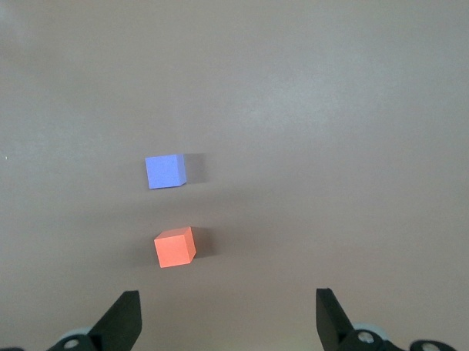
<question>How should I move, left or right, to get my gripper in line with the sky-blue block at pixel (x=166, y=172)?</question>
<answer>left</answer>
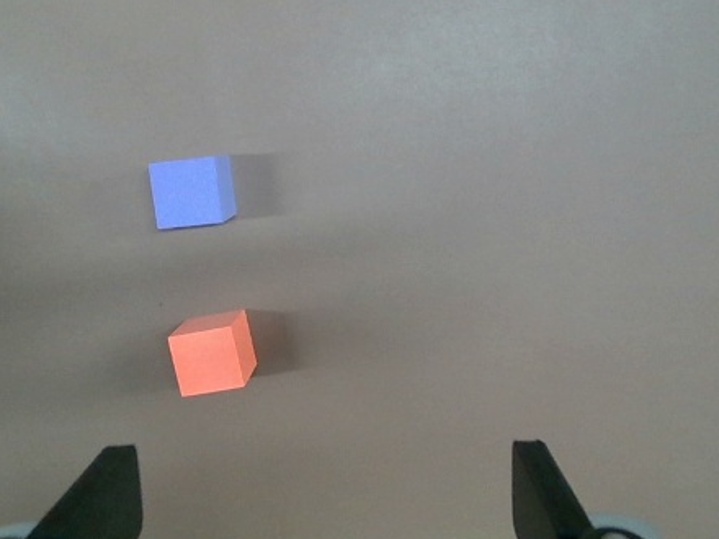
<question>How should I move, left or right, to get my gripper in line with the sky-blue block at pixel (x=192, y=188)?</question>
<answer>left</answer>
